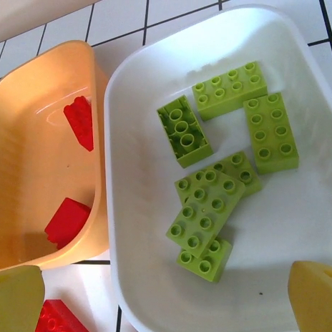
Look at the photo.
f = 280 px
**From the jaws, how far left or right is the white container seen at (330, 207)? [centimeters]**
12.2 right

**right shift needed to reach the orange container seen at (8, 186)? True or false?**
False

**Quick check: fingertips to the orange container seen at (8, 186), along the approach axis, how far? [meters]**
0.221

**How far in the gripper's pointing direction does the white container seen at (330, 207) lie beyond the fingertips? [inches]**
4.1

